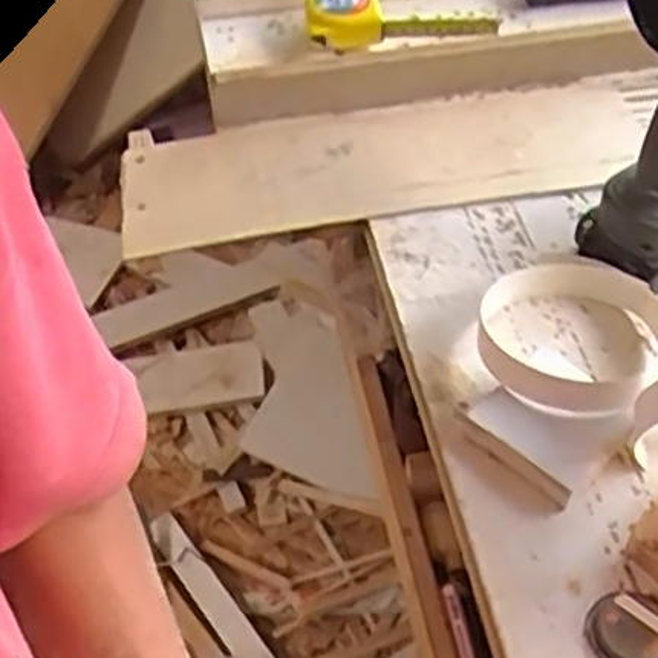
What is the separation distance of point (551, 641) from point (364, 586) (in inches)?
33.07

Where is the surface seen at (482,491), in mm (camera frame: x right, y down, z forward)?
(90, 96, 550)

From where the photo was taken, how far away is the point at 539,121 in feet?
2.56

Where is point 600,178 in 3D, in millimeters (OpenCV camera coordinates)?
(200, -111, 690)

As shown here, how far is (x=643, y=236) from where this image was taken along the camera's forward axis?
0.62 metres

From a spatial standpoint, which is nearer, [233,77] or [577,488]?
[577,488]

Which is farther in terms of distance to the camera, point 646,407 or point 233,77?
point 233,77

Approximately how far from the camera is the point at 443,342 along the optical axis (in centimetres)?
63.8

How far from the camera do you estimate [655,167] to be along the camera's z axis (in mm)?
598

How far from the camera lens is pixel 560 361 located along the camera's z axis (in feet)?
2.01

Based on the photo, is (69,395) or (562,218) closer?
(69,395)

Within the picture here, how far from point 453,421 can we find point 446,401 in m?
0.02

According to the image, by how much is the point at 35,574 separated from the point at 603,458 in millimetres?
336

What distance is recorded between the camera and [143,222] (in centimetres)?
73.3

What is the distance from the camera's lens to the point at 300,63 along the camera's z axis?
2.741 feet

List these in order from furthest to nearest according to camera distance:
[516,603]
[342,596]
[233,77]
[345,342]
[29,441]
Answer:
1. [342,596]
2. [345,342]
3. [233,77]
4. [516,603]
5. [29,441]

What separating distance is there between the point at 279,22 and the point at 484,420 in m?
0.46

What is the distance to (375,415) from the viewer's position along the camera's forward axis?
85.2 cm

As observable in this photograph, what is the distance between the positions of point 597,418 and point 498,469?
0.07 meters

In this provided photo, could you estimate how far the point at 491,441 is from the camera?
56.5cm

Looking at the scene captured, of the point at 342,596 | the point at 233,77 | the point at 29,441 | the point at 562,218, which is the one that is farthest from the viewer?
the point at 342,596

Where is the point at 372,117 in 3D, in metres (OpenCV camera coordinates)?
(0.036, -0.175, 0.784)
